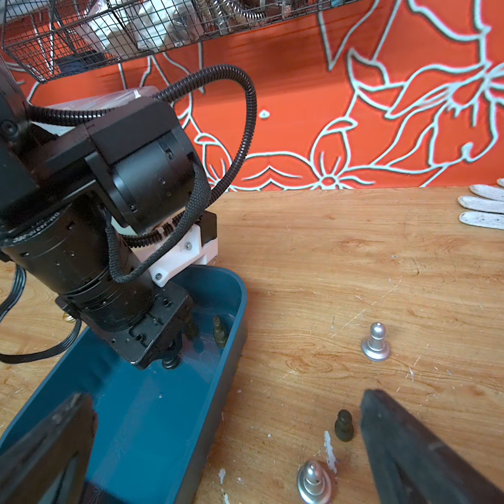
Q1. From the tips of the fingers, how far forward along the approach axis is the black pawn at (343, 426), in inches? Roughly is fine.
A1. 3

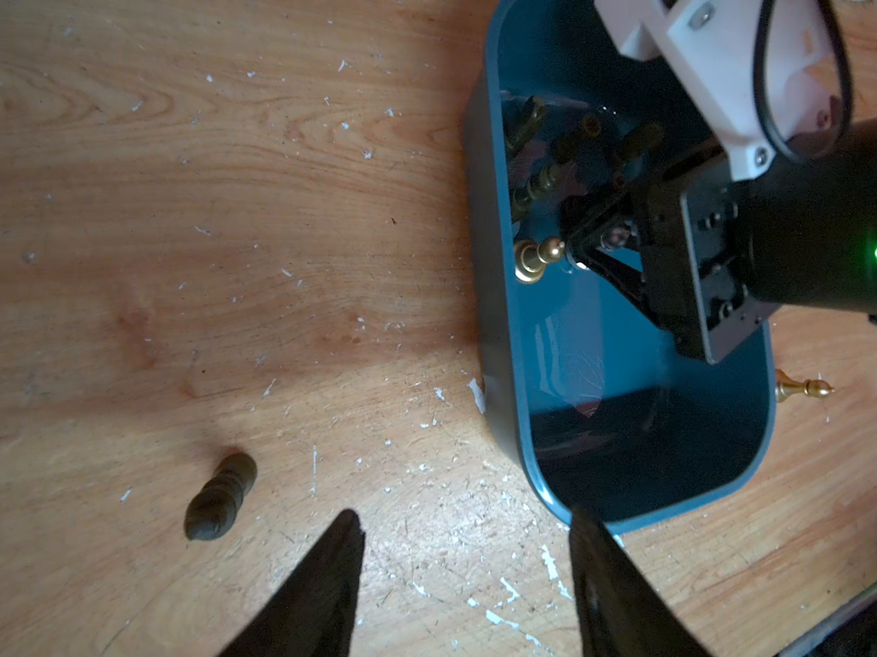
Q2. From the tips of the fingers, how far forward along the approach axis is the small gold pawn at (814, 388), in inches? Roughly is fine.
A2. 6

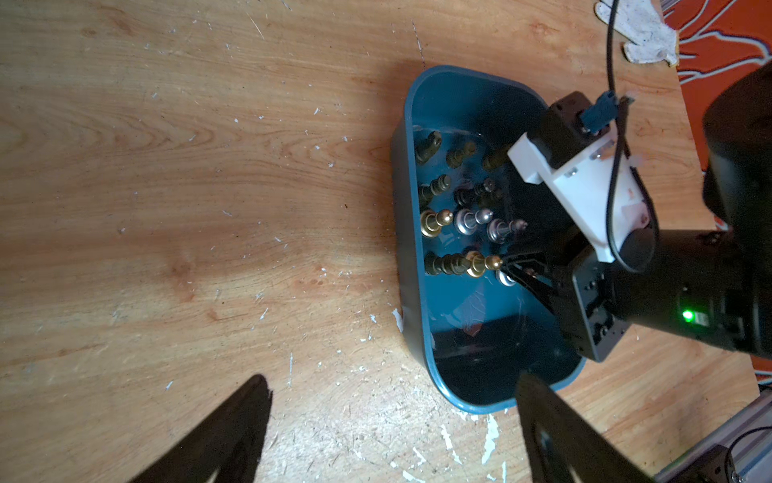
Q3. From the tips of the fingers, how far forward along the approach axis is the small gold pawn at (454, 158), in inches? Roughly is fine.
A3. 8

